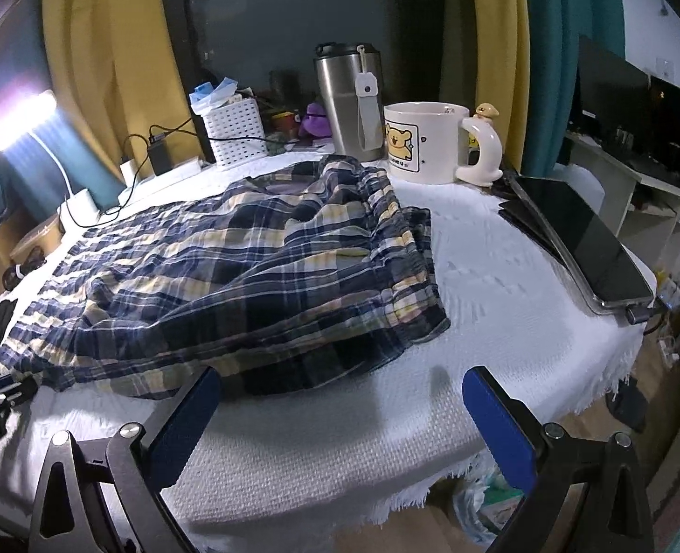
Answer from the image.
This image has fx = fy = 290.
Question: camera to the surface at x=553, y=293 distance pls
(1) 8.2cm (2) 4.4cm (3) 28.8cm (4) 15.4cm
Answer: 4

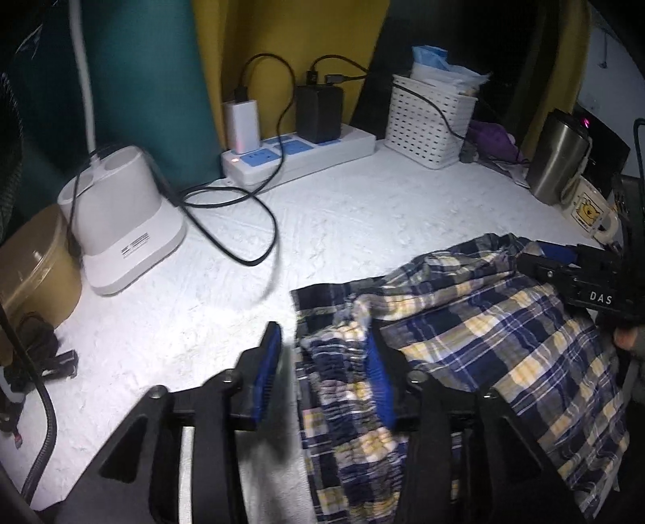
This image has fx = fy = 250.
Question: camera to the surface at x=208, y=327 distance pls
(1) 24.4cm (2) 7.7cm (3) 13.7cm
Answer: 3

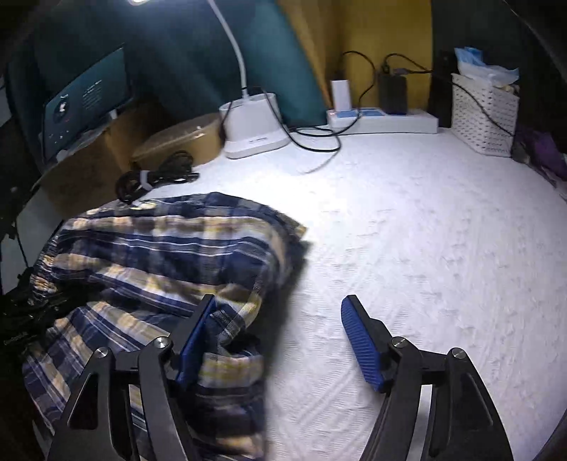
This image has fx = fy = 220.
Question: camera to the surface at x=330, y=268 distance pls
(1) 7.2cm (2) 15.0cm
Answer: 2

